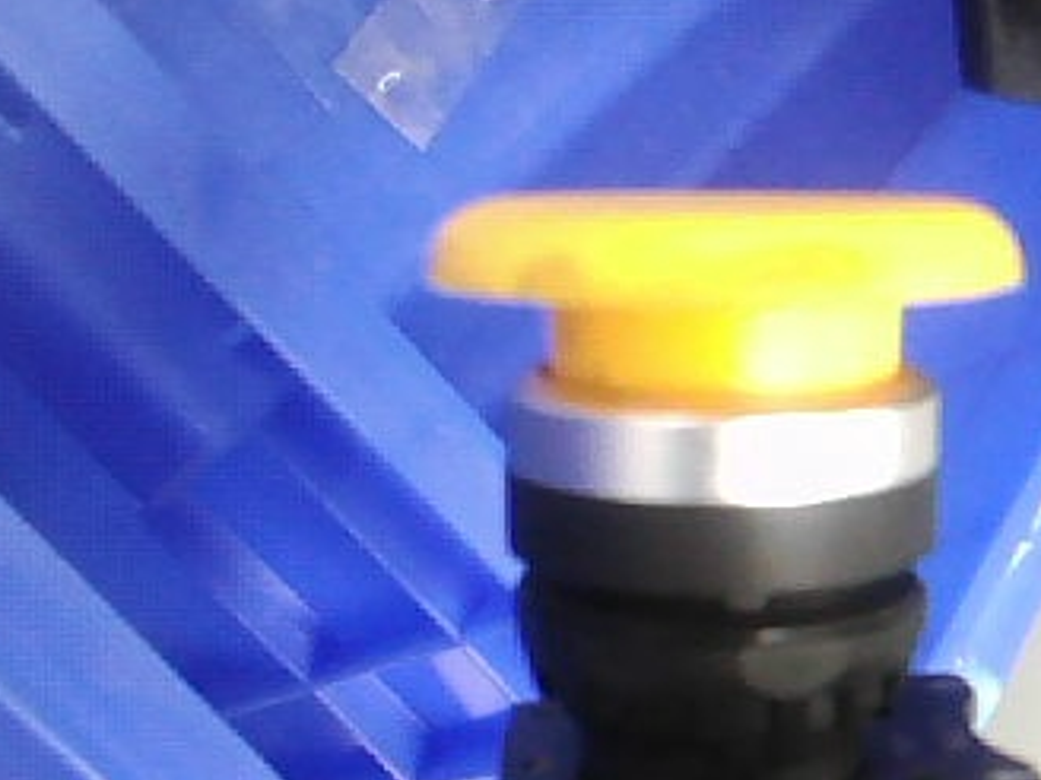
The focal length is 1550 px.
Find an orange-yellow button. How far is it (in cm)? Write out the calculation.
Pixel: (696, 299)
Opposite edges: (728, 195), (728, 410)
Size in pixels = 410 - 195 = 215 px
Physical size: about 1.4 cm
Depth = focal length * physical size / size in pixels = 1550 * 1.4 / 215 = 10.1 cm
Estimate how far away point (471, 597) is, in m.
0.223
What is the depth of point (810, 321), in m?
0.099
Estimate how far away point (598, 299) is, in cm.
9.6
